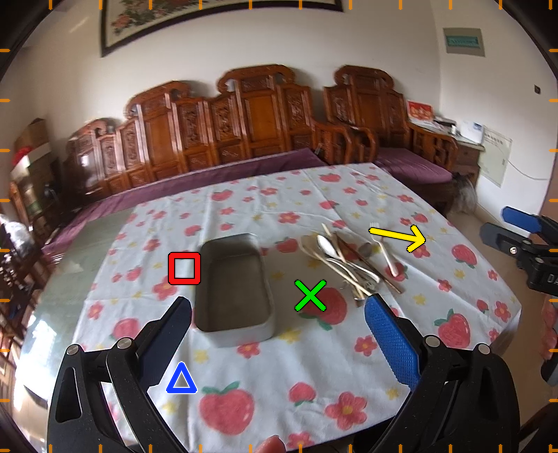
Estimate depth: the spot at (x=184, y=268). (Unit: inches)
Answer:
17 inches
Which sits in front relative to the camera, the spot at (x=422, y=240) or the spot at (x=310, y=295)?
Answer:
The spot at (x=310, y=295)
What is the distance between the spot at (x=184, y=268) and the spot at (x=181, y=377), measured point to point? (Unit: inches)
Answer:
10 inches
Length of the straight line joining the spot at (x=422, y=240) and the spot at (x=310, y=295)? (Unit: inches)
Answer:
12 inches
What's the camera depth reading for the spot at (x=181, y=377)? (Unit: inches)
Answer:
10 inches
